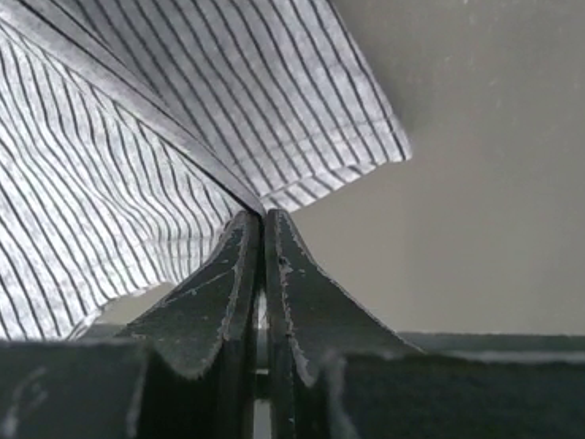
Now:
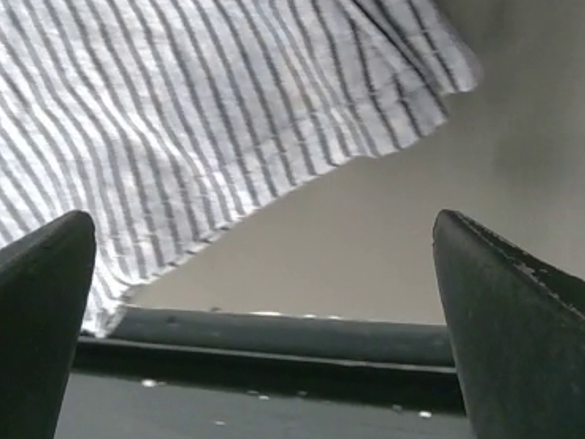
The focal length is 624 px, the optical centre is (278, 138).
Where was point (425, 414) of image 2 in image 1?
hidden
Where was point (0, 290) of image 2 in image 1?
on the gripper
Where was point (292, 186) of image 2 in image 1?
hidden
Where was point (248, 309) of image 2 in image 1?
hidden
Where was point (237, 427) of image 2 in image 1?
hidden
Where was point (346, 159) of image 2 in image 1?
[309, 201]
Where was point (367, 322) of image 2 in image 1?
hidden
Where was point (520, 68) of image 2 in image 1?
[434, 148]
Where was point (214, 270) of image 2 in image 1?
hidden
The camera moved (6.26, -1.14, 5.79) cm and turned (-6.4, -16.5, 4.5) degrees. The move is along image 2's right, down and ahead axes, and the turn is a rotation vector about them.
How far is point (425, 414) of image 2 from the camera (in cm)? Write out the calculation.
Same point in image 1: hidden, so can't triangulate
Depth by eye ~ 21.5 cm
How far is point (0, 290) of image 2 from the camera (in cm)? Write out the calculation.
Same point in image 1: it moves with the camera, so can't triangulate
Depth by eye ~ 9.6 cm
